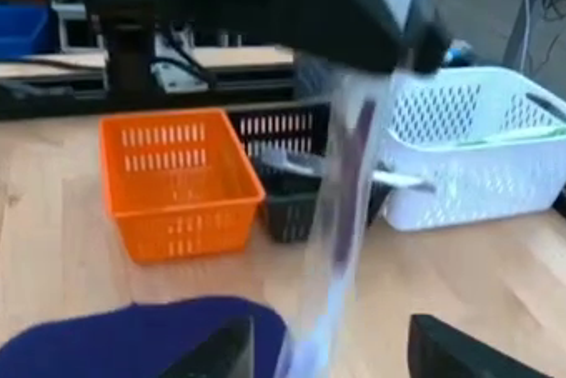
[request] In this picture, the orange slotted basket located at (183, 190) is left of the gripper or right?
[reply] left
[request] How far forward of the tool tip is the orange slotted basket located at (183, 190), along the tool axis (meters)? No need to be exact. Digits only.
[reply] 0.38
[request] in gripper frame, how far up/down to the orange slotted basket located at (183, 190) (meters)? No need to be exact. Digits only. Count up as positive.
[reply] -0.07
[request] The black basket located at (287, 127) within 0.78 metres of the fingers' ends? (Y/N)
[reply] Y.
